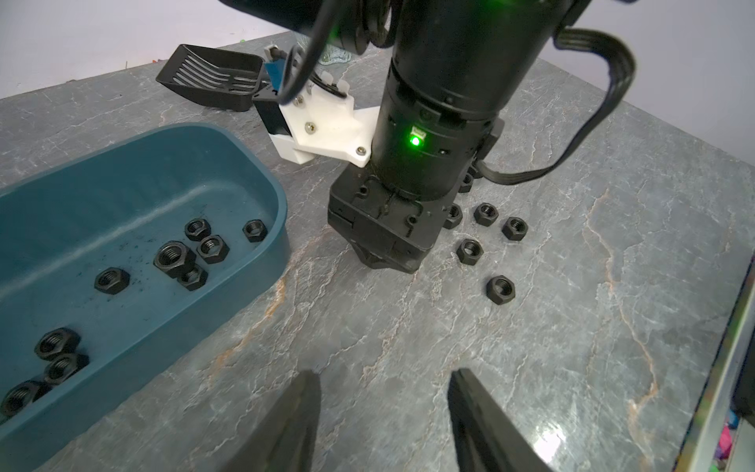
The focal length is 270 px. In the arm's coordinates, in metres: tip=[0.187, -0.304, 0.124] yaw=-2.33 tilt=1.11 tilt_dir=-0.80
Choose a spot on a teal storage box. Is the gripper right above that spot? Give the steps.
Teal storage box: pixel (95, 213)
Going straight down, the gripper lands at: (368, 411)
Gap right in the image: about -0.233 m
Gap up in the image: about 0.131 m
Image right, in the arm's axes = (cos(yaw), sin(yaw)) = (cos(-2.33), sin(-2.33)) = (-0.688, -0.725)
Image up, in the arm's axes = (-sin(yaw), cos(yaw)) = (0.725, -0.688)
Move = gap right * image right + gap up * image up = -0.233 * (-0.688, -0.725) + 0.131 * (0.725, -0.688) = (0.255, 0.079) m
New position = tip + move = (0.187, -0.304) + (0.255, 0.079) = (0.442, -0.225) m
Distance to move = sqrt(0.255^2 + 0.079^2) = 0.267 m
Lined up (within 0.02 m)? 0.267 >= 0.02, so no
